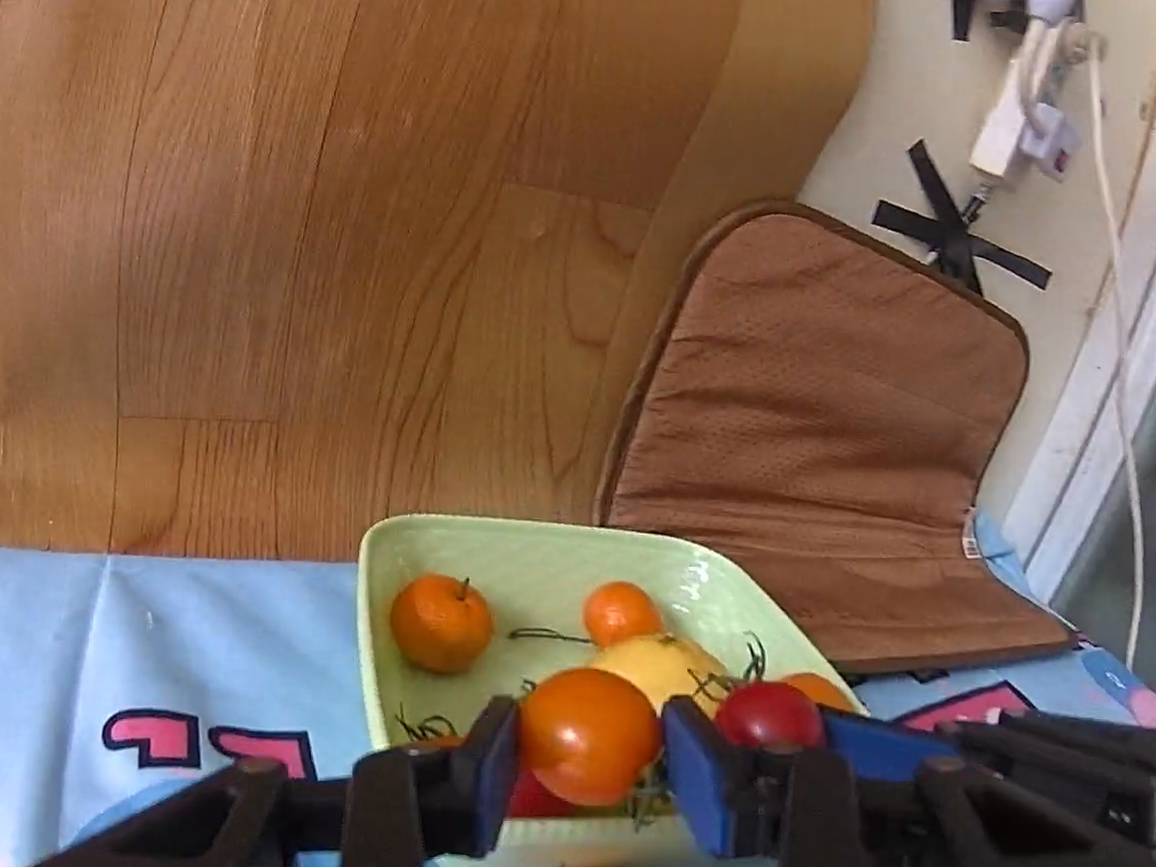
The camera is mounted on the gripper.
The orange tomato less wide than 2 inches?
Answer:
yes
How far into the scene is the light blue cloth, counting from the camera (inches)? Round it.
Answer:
9 inches
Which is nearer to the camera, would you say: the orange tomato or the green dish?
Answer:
the orange tomato
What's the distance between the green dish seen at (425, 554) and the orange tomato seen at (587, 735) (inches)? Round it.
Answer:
7 inches
